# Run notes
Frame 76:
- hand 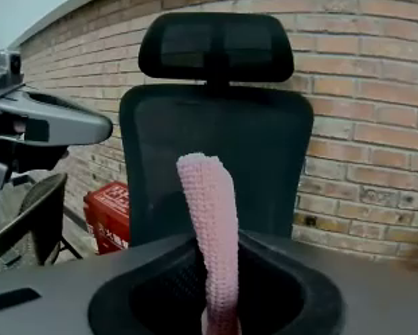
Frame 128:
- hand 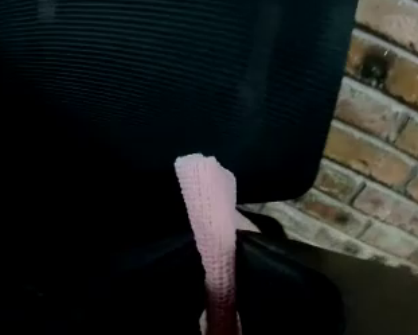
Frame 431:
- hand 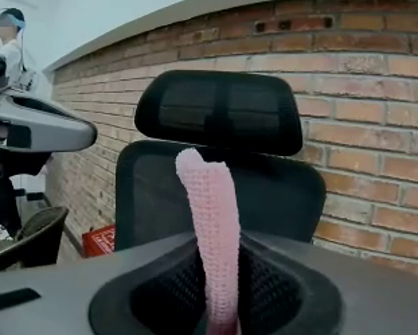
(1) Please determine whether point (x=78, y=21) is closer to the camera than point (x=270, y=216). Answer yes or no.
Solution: no
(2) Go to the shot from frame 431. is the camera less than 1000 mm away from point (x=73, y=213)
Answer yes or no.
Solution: no
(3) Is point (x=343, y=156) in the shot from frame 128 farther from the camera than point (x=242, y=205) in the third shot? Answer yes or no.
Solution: no
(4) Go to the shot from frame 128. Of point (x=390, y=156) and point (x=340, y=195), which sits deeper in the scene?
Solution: point (x=340, y=195)
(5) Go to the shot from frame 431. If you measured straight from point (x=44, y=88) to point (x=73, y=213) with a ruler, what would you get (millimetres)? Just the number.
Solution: 1441
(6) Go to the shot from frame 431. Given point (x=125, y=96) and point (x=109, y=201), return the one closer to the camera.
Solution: point (x=125, y=96)
